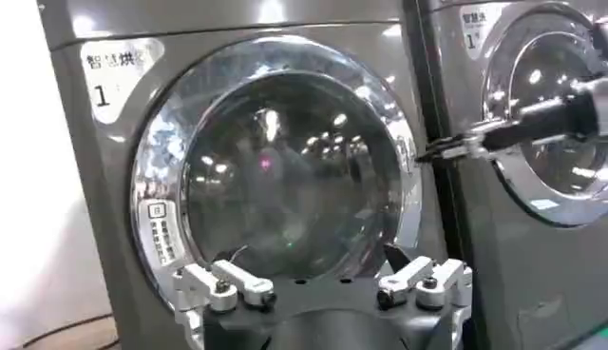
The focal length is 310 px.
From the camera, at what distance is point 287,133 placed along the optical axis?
0.60 metres

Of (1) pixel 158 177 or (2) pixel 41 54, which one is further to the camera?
(2) pixel 41 54

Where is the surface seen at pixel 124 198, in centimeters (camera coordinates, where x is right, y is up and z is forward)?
(-27.8, -3.6, 48.9)

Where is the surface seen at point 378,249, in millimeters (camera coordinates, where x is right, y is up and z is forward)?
(152, -147, 620)

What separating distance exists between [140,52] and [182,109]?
0.11 metres

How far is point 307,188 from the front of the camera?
24.13 inches

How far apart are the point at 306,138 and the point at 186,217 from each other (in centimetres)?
26.2

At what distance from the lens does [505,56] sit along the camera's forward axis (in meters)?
0.74

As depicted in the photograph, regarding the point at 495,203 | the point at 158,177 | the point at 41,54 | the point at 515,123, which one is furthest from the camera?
the point at 41,54

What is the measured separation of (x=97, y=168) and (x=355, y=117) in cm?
45.7

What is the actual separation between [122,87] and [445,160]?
1.566ft

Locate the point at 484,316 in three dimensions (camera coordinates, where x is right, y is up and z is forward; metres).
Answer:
(0.410, -0.315, 0.696)

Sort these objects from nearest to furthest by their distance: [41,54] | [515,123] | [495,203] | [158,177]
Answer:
[515,123]
[158,177]
[495,203]
[41,54]

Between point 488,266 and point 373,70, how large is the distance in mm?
515

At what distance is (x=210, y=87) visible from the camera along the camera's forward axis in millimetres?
518

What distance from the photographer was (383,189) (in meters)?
0.64

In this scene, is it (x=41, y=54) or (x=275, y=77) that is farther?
(x=41, y=54)

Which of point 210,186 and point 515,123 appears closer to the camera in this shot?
point 515,123

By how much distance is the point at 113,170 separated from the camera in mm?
483

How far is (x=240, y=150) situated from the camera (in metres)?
0.57

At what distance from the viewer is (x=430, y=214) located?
694 mm

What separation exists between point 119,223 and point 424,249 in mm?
595

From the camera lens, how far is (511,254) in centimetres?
72.6
